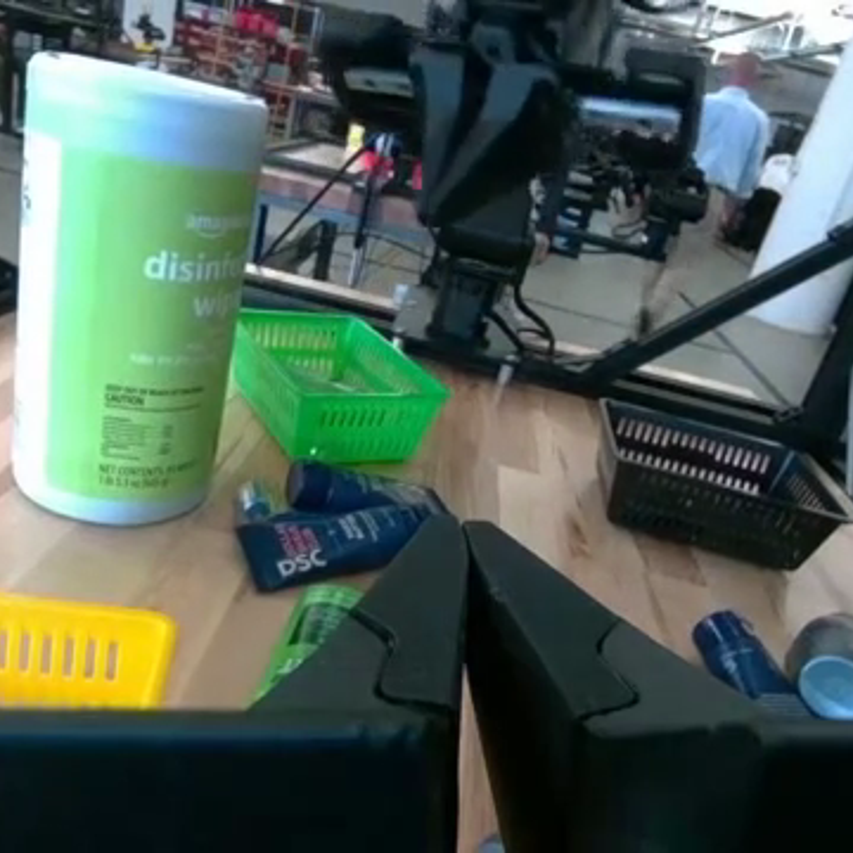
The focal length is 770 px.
Query: Give me the fingertip distance to the green basket at [344, 399].
1. 32.7 inches
2. 22.3 inches
3. 15.2 inches
4. 48.0 inches
Result: 3
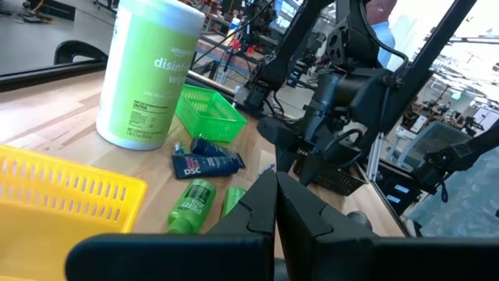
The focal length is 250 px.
Query: Give me the fingertip distance to the green bottle at [191, 209].
1. 12.9 inches
2. 8.3 inches
Result: 2
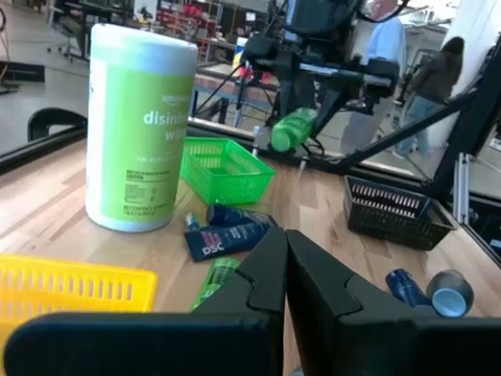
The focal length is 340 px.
Query: Give me the fingertip distance to the green bottle at [290, 131].
1. 10.5 inches
2. 6.3 inches
3. 2.2 inches
4. 3.7 inches
Result: 1
